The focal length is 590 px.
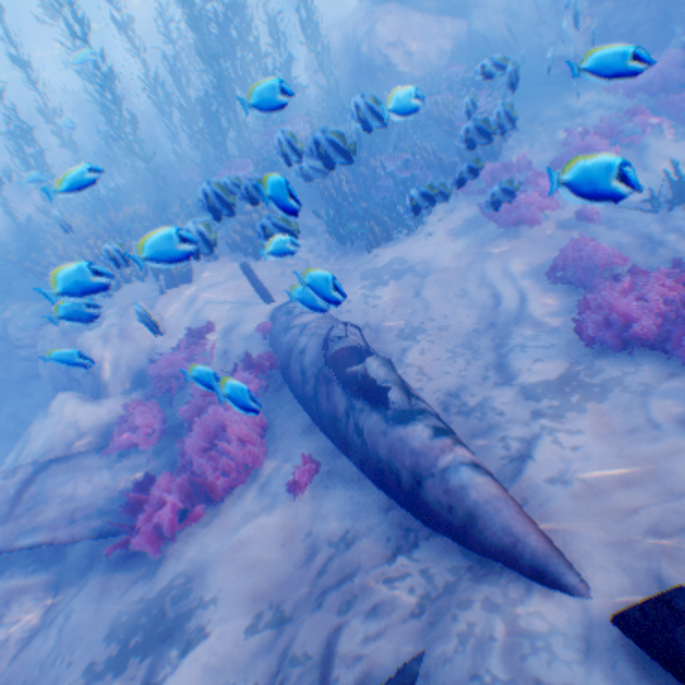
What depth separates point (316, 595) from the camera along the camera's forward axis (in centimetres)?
528

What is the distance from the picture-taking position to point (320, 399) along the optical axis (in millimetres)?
8019

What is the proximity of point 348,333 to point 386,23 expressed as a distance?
527 inches

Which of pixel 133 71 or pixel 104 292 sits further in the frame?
pixel 133 71

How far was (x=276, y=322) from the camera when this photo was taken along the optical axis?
1083 cm

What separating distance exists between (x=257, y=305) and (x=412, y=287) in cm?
315

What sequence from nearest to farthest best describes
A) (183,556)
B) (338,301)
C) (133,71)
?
(338,301)
(183,556)
(133,71)

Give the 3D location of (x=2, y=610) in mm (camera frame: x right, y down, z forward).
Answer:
(-4433, 3481, 7978)

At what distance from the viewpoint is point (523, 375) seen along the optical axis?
7635 millimetres

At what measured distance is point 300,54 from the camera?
32696 mm

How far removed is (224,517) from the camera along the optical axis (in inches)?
285

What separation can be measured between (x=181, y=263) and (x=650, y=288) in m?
5.92

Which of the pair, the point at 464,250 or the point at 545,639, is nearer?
the point at 545,639

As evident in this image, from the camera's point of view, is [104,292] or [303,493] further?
[303,493]

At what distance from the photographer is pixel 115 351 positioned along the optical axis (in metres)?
11.4

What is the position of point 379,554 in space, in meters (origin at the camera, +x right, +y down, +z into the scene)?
(0.35, 1.94, 5.50)

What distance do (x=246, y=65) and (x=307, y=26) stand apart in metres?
2.08

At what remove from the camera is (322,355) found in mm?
8483

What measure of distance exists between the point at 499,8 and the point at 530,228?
11.3 m

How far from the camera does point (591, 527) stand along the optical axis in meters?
4.63

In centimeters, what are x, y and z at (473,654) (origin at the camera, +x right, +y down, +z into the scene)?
(86, 202, 390)

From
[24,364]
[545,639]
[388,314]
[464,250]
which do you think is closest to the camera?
[545,639]

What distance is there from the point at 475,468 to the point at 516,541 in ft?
3.01
